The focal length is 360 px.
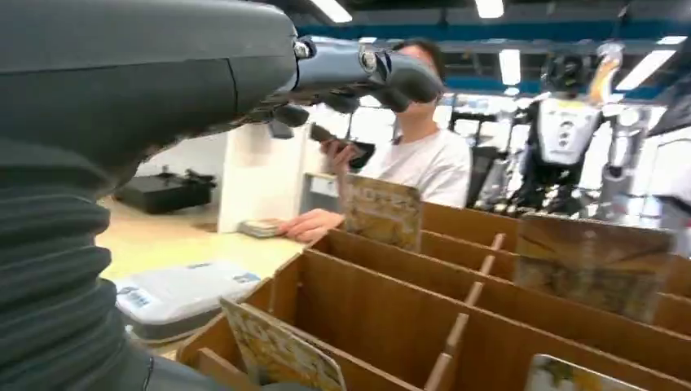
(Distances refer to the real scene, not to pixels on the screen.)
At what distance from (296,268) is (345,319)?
38 mm

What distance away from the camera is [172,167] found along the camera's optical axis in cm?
71.7

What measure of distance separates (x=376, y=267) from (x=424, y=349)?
5.0 centimetres

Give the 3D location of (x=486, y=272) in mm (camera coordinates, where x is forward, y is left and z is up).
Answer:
(174, -70, -37)

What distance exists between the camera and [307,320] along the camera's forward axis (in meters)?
0.20

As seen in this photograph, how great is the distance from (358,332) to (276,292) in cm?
4.7

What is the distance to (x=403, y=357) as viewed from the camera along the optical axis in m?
0.17

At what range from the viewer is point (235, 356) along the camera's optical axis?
0.16 m

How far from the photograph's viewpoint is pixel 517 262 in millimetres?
157

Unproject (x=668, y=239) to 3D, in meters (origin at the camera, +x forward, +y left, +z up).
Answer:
(0.128, -0.118, -0.015)

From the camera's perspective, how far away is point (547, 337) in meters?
0.14

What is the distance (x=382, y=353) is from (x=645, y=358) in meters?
0.11

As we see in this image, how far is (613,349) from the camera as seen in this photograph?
0.461 ft

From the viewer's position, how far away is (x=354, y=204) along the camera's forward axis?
0.21 m

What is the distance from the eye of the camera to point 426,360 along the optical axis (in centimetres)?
16.2

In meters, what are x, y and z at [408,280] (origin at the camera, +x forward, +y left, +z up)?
(0.187, -0.034, -0.044)
